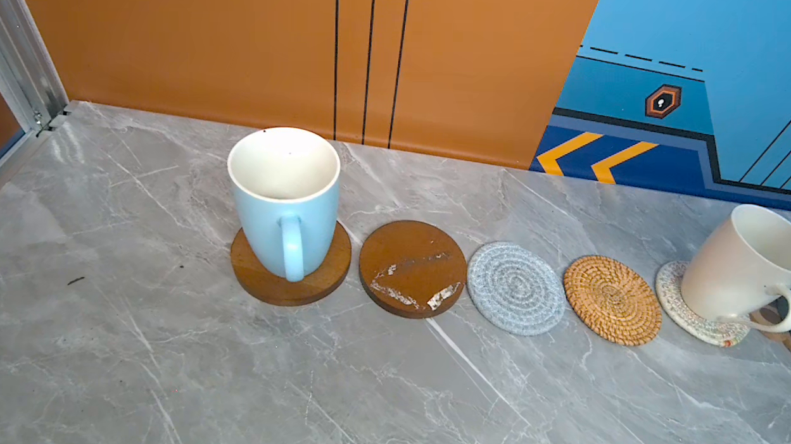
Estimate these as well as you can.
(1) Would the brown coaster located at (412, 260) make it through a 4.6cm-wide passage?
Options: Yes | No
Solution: No
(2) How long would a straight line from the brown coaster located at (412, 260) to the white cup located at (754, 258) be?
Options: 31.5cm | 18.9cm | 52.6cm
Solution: 31.5cm
